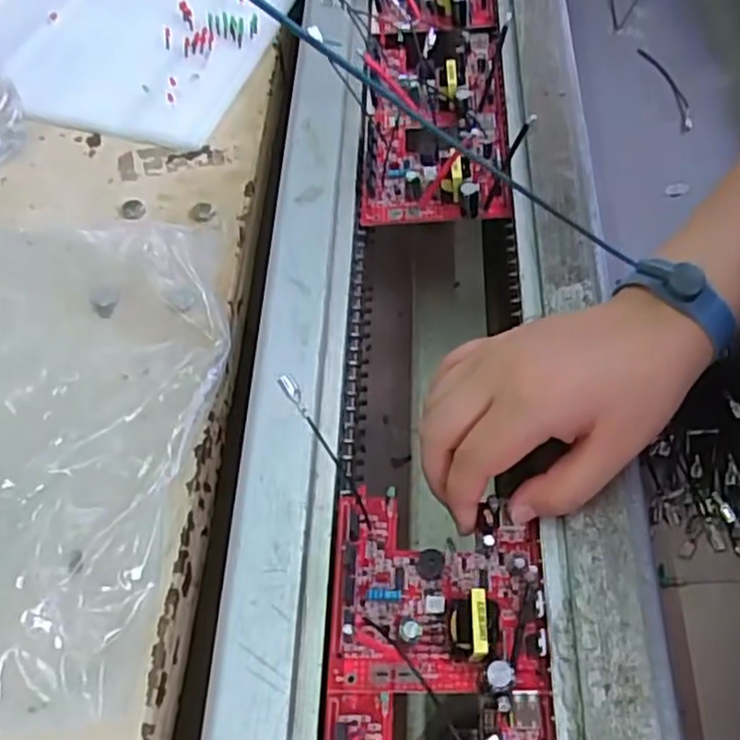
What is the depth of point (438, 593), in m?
0.299
